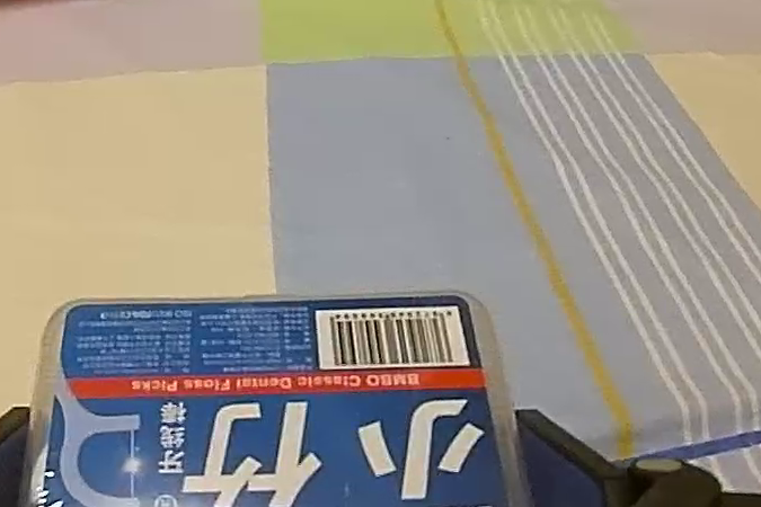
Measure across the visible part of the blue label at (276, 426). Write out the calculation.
True size ≈ 7.2 cm
Edges: (47, 432), (495, 422)
Size in the image = √((495 − 47)² + (432 − 422)²) = 448 px
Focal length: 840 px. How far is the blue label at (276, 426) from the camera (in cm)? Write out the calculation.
Depth = focal length × true size ÷ size in the image = 840 × 7.2 ÷ 448 = 13.5 cm
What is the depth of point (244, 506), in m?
0.12
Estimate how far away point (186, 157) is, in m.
0.25
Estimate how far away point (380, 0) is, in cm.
33.1
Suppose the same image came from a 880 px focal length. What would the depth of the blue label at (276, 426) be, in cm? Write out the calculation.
Depth = focal length × true size ÷ size in the image = 880 × 7.2 ÷ 448 = 14.1 cm
